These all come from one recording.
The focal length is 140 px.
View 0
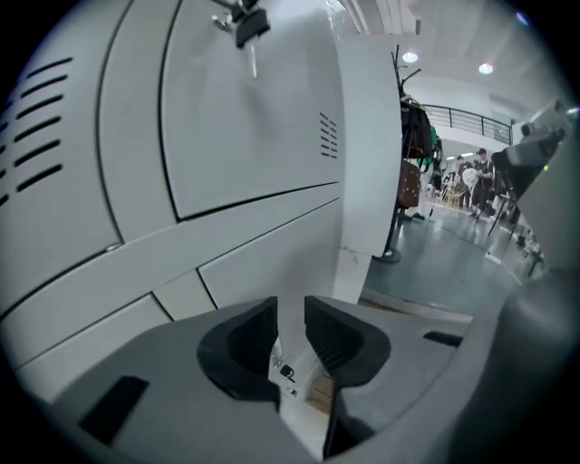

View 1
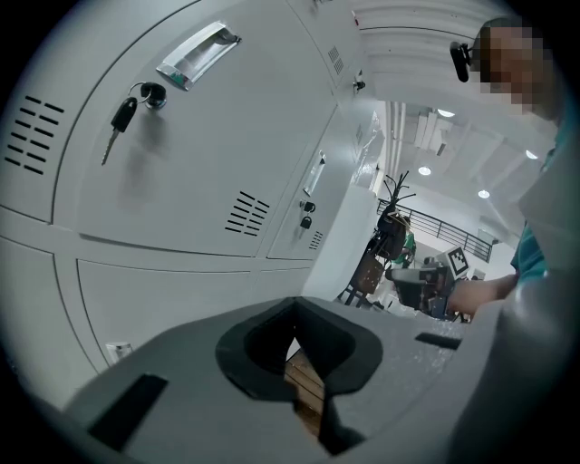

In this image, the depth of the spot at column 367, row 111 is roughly seventeen inches.
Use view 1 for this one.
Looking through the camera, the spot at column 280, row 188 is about nine inches away.
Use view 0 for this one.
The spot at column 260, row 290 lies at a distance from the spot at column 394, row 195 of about eleven inches.
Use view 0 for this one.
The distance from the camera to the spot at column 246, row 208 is four inches.
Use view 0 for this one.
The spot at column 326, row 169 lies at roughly seven inches from the camera.
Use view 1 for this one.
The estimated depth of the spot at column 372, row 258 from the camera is forty-two inches.
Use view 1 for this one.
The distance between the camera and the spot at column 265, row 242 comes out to ten inches.
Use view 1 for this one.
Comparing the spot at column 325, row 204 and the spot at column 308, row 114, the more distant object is the spot at column 325, row 204.
